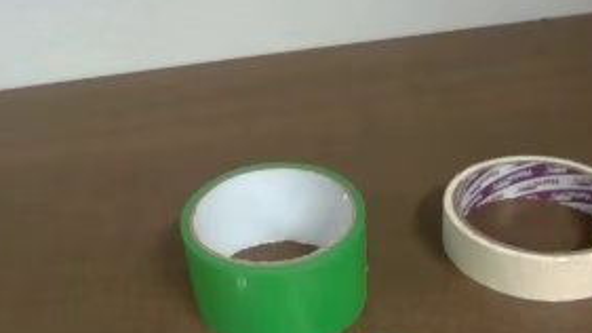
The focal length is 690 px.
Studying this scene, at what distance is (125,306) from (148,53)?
1.026 feet

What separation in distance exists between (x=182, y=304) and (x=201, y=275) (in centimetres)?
4.5

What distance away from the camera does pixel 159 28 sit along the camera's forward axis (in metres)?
0.600

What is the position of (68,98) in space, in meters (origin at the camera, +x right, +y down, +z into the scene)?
(-0.203, -0.061, 0.587)

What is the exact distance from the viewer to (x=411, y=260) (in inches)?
14.87

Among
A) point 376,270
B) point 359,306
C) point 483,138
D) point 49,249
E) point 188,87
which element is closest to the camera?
point 359,306

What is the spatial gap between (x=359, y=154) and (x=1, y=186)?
255mm

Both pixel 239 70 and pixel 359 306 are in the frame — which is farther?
pixel 239 70

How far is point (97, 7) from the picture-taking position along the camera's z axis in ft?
1.916

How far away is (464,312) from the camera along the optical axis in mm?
343

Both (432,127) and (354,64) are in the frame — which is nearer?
(432,127)

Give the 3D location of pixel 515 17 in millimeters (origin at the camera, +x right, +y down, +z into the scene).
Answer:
(184, -128, 628)

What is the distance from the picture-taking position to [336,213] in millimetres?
356

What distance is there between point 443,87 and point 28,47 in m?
0.361

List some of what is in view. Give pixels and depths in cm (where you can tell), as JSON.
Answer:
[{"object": "cream roll", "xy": [544, 224], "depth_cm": 39.4}, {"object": "green roll", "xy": [279, 260]}]

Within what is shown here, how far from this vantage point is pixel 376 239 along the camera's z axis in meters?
0.393

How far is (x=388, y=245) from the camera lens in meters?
0.389

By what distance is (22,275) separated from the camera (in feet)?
1.265
